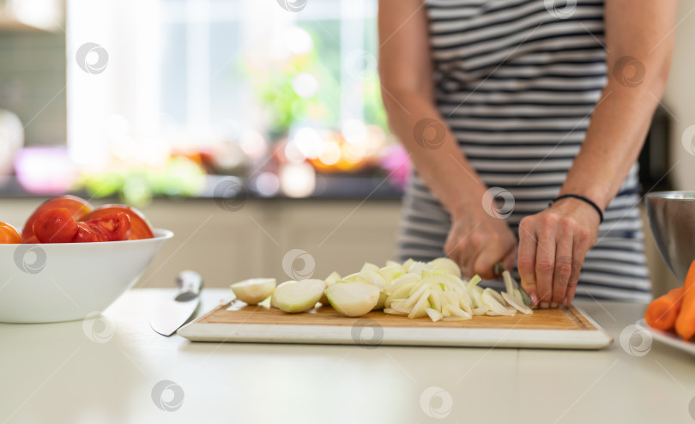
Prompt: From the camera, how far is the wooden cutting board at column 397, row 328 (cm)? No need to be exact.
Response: 98 cm

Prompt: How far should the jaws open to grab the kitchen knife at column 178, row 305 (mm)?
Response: 34 mm

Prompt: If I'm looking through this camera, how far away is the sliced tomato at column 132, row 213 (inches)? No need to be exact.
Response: 44 in

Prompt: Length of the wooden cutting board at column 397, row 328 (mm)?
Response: 425 mm

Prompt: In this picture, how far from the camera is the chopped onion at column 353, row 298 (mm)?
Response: 1020 mm

